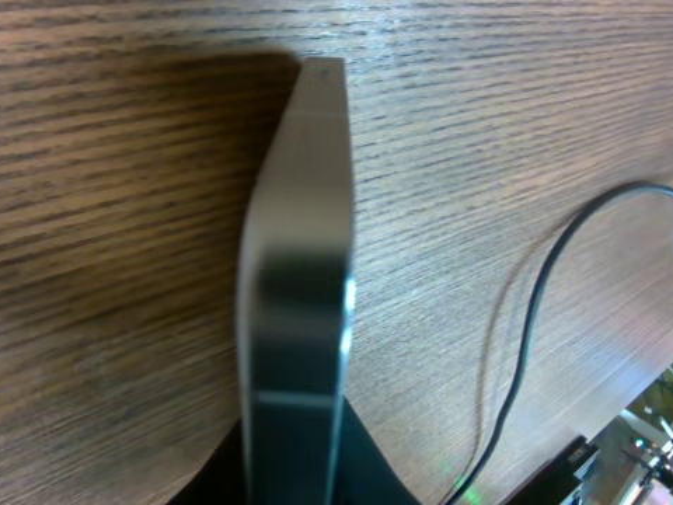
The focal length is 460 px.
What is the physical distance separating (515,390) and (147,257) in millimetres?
227

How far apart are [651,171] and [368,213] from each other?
19.2 cm

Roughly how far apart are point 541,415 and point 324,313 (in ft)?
1.153

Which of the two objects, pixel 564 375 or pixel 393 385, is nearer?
pixel 393 385

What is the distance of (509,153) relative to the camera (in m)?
0.147

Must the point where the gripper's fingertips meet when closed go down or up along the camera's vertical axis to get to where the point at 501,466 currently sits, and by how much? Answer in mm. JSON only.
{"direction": "down", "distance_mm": 123}

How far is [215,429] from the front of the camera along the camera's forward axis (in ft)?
0.392

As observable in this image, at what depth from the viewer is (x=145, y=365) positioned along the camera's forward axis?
95 millimetres

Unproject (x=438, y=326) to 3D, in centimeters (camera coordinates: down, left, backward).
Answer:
(2.7, -3.7, -17.1)

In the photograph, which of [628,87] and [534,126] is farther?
[628,87]

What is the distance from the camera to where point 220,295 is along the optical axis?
0.099 m

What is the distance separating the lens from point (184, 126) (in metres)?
0.077

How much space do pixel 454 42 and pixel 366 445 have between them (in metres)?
0.092

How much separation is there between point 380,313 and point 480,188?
5.0cm

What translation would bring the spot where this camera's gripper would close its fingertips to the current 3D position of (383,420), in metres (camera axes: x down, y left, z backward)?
(0.032, -0.026, -0.085)

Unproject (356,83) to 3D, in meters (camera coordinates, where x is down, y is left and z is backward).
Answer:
(-0.036, -0.004, -0.096)

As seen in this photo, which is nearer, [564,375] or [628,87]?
[628,87]

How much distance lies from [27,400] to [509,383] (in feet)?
0.775

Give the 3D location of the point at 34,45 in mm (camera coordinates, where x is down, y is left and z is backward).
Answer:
(-29, 42, -59)

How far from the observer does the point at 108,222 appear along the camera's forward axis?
7.6 cm

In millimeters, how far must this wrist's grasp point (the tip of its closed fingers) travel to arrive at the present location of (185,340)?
30

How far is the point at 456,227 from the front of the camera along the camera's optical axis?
0.148 m

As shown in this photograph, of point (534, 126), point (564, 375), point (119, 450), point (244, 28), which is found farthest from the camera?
point (564, 375)

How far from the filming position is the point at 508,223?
0.168 m

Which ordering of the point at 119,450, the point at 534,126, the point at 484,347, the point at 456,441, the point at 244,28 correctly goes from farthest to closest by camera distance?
the point at 456,441, the point at 484,347, the point at 534,126, the point at 119,450, the point at 244,28

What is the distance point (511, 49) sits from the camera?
0.124 meters

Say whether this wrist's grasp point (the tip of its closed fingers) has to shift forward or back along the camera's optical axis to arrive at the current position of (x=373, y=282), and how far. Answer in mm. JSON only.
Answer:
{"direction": "forward", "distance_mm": 38}
